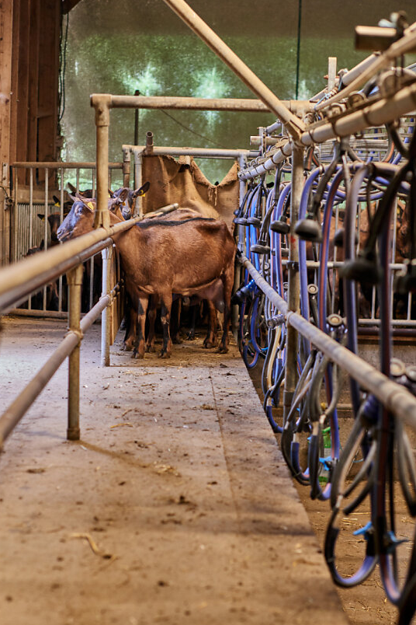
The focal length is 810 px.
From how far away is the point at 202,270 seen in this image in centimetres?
691

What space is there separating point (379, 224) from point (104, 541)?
47.6 inches

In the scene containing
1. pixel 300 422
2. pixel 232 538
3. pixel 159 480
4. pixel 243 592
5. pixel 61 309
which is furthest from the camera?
pixel 61 309

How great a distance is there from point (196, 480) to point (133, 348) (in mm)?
3598

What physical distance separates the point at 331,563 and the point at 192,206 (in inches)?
271

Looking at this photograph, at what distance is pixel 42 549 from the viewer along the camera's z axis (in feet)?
7.49

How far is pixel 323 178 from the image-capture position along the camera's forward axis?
3187 mm

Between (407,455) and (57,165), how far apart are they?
324 inches

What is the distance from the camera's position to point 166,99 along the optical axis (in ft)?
16.3

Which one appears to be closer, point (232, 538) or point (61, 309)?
point (232, 538)

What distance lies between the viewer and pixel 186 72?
15.1m

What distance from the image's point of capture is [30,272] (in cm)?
174

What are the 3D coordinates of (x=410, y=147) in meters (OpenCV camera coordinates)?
(0.51, -0.41, 2.04)

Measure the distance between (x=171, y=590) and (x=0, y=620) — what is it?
1.46ft

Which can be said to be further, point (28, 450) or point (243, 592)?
point (28, 450)

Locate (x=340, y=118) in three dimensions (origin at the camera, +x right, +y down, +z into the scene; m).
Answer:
(0.44, -0.64, 2.70)

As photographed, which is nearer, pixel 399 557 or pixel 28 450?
pixel 28 450

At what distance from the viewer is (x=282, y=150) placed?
14.7 ft

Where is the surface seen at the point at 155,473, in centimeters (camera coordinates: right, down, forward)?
(-20, 62, 312)

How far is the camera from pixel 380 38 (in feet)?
6.87

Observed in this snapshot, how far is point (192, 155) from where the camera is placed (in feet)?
27.8

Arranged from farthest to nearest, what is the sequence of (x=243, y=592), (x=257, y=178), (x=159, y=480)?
(x=257, y=178), (x=159, y=480), (x=243, y=592)

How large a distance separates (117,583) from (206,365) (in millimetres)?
3839
